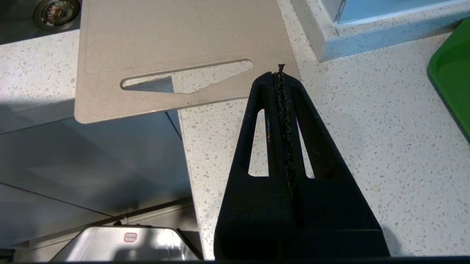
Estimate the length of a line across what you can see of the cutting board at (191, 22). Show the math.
Actual size ≈ 25.5 cm
Edge pixels: (81, 22), (283, 22)
Size in pixels = 283 − 81 = 202 px
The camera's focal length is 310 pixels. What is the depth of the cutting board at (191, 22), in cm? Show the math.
Distance = focal length × actual size ÷ size in pixels = 310 × 25.5 ÷ 202 = 39.1 cm
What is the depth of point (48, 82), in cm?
35.4
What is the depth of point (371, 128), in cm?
32.7
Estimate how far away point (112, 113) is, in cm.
33.1
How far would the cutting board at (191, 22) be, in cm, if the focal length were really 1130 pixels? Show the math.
Distance = focal length × actual size ÷ size in pixels = 1130 × 25.5 ÷ 202 = 142.6 cm
